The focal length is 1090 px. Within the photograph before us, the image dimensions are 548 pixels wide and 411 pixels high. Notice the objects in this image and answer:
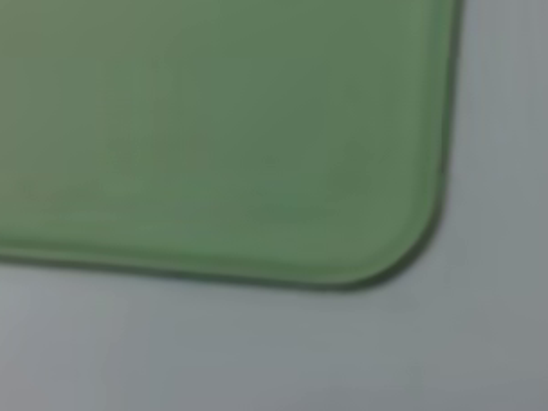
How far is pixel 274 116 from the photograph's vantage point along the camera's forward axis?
1.187 feet

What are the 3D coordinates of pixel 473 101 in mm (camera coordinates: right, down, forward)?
(67, -35, 365)

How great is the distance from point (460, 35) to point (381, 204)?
0.210ft

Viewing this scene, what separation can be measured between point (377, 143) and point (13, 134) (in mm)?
119

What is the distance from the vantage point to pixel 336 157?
0.361 m

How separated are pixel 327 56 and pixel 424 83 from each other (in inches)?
1.33

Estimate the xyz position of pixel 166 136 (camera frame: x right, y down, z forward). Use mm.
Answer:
(-35, -23, 361)

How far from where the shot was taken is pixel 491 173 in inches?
14.30

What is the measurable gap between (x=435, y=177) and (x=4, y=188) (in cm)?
14.0

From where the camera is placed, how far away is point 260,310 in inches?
14.09

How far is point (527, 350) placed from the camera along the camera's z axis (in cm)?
35.9

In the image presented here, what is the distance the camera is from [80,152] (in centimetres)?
36.0

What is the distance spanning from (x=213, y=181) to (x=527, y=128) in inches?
4.19

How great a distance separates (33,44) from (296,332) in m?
0.128

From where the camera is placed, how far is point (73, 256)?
0.351 metres

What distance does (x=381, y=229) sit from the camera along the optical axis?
359mm

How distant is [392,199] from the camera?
360 millimetres

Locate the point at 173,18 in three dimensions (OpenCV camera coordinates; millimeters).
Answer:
(-33, -62, 364)
